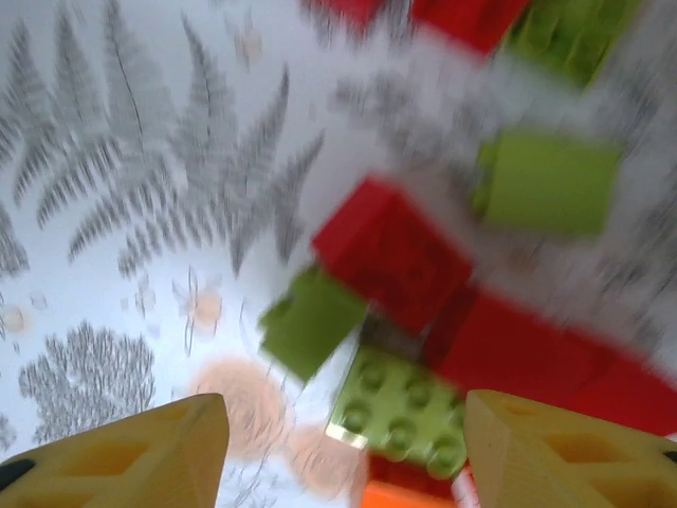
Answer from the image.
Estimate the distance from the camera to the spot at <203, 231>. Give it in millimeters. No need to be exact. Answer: 158 millimeters.
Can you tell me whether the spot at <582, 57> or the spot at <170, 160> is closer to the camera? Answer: The spot at <582, 57>.
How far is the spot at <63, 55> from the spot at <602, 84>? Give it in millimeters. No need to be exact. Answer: 202 millimeters.
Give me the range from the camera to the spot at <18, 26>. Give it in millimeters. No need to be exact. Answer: 158 millimeters.
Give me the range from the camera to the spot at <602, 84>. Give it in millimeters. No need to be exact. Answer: 147 millimeters.
